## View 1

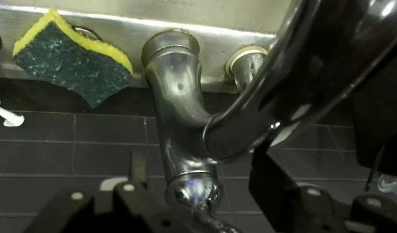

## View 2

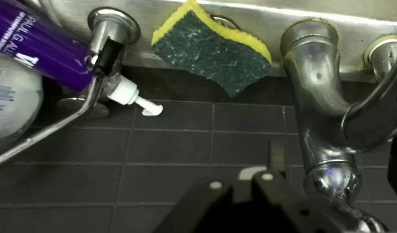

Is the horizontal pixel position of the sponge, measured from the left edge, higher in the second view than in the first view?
Yes

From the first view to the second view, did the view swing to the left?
Yes

